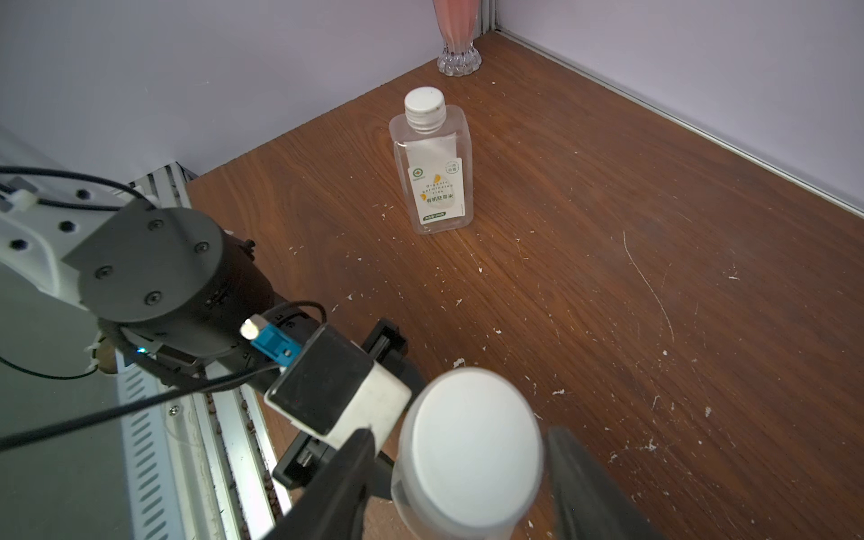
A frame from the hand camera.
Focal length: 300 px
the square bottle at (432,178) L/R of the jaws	Left.
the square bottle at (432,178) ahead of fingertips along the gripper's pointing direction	28.4 centimeters.
